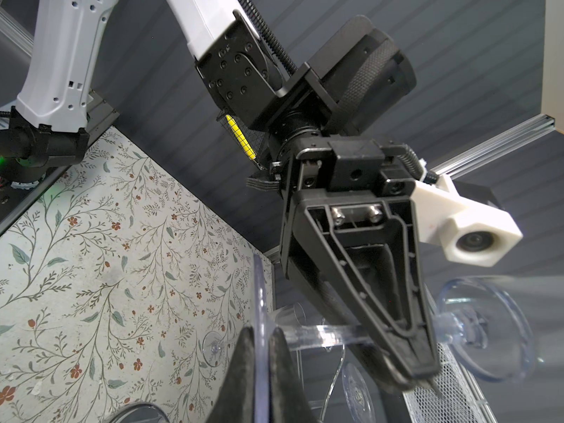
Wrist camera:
Euclidean distance pixel column 33, row 132 to pixel column 257, row 48 (mm) = 325
pixel column 257, row 48 distance from lens (mm) = 187
pixel column 188, row 34 observed depth (mm) = 202
pixel column 154, row 95 camera depth (mm) = 595
pixel column 202, row 262 distance from pixel column 190, row 342 (mm) = 195
